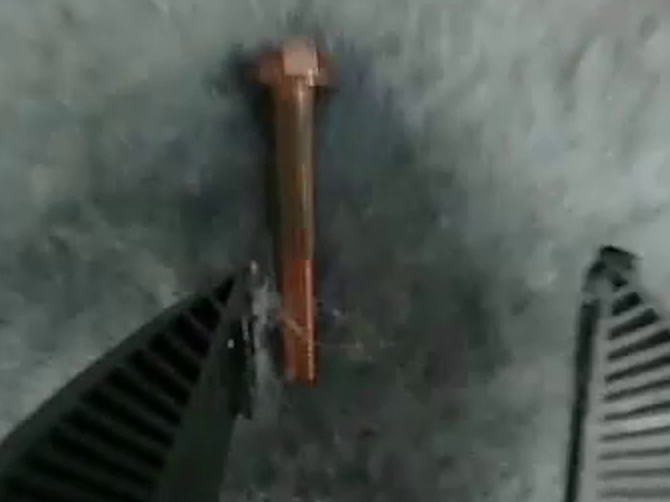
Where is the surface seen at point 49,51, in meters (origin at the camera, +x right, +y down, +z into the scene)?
(-0.067, -0.046, 0.205)

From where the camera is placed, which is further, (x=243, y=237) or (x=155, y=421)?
(x=243, y=237)

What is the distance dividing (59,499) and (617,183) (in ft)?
0.56

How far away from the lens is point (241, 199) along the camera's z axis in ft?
0.69

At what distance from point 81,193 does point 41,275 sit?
0.066ft

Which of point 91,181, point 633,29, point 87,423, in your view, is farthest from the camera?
point 633,29

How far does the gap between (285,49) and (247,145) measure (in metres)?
0.02

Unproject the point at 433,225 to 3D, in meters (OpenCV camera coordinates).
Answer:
(0.023, -0.006, 0.215)

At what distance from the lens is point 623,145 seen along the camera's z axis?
22.5 centimetres

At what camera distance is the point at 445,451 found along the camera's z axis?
0.21 m

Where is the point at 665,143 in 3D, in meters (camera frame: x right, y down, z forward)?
(0.083, -0.027, 0.227)

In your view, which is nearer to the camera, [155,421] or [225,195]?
[155,421]

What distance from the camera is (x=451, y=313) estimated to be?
0.21 meters

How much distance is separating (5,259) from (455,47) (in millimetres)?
118

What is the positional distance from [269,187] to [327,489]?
0.225 ft

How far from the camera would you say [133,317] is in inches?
7.95

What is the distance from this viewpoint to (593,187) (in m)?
0.22

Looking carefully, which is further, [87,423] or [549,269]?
[549,269]

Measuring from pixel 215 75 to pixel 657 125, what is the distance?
111 millimetres

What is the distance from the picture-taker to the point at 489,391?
21.3 centimetres

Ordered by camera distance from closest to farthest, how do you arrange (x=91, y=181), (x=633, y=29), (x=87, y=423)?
1. (x=87, y=423)
2. (x=91, y=181)
3. (x=633, y=29)

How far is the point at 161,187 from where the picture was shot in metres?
0.21

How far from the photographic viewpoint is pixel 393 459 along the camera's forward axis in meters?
0.21
